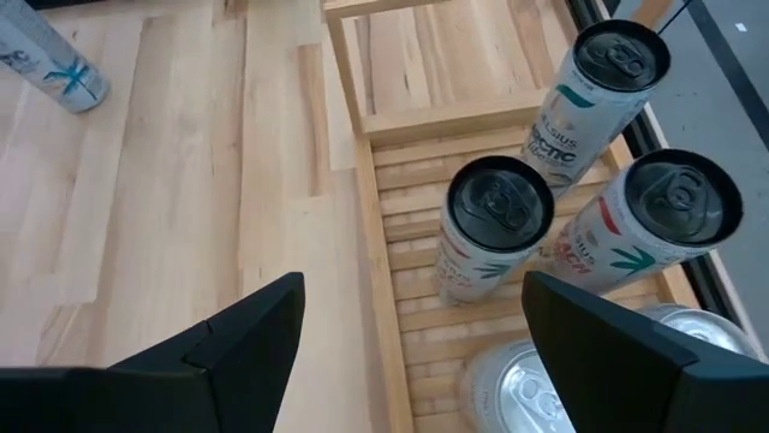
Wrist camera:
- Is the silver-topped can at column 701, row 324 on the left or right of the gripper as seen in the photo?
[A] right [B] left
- A
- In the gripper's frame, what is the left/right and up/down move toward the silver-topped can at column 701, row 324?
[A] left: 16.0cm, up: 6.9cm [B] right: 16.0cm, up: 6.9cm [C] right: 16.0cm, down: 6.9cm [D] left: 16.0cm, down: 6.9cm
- C
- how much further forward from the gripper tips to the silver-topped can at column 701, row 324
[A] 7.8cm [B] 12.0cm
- A
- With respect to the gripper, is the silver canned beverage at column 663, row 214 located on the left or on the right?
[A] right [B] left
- A
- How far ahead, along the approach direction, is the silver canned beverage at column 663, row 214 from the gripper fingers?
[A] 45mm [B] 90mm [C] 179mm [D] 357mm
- B
